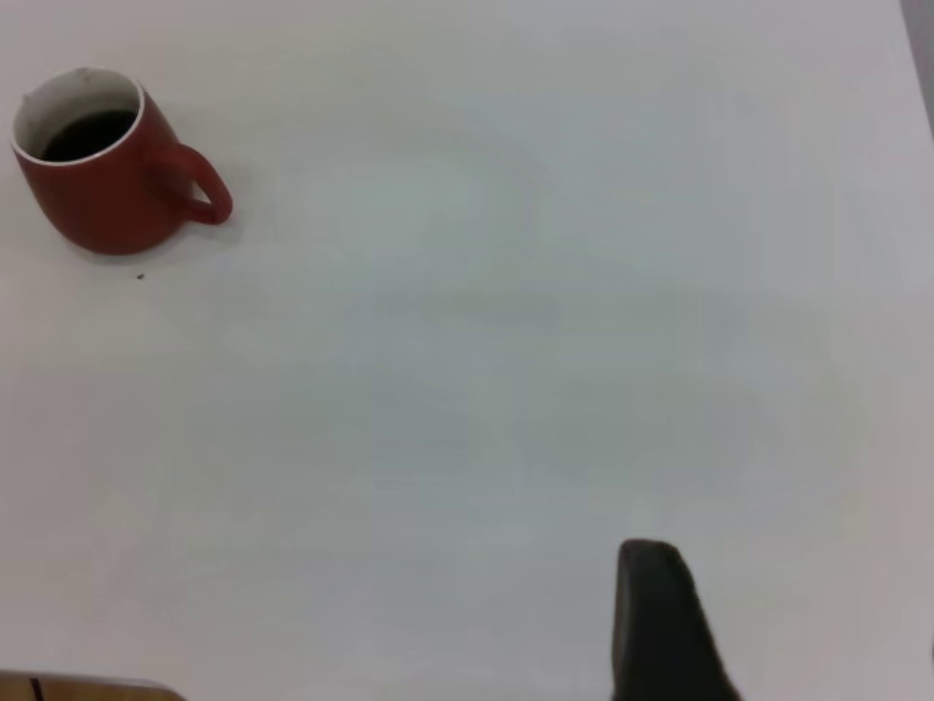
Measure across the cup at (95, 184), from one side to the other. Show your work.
Real size ≈ 9.7 cm
Opposite edges: (52, 222), (167, 121)
Size in the image = sqrt((167 - 52)^2 + (222 - 121)^2) = 153 px
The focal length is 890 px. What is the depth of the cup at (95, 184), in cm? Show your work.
Depth = focal length * real size / size in the image = 890 * 9.7 / 153 = 56.4 cm
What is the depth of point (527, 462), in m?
0.51
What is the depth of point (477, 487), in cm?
49.9
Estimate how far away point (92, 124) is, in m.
0.58
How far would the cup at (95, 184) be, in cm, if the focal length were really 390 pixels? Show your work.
Depth = focal length * real size / size in the image = 390 * 9.7 / 153 = 24.7 cm
